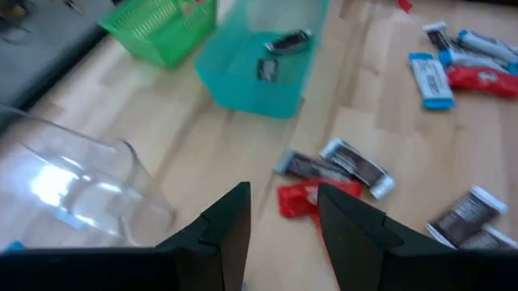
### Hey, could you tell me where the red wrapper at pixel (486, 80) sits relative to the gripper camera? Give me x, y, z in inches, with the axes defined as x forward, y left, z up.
12.3, -10.7, 3.2

